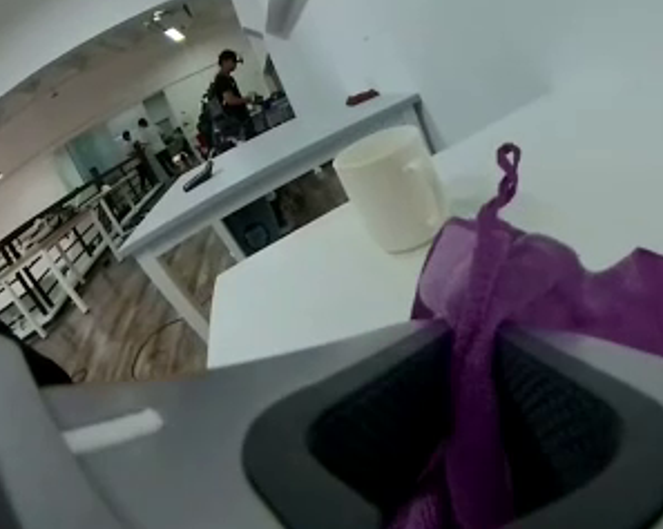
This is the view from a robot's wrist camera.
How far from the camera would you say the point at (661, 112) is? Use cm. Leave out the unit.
22.9
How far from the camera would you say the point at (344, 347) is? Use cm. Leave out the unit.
10.1
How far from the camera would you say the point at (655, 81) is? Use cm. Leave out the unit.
23.1
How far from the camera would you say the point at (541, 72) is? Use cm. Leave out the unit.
41.6
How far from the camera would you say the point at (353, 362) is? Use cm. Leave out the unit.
9.2
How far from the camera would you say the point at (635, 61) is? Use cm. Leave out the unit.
24.3
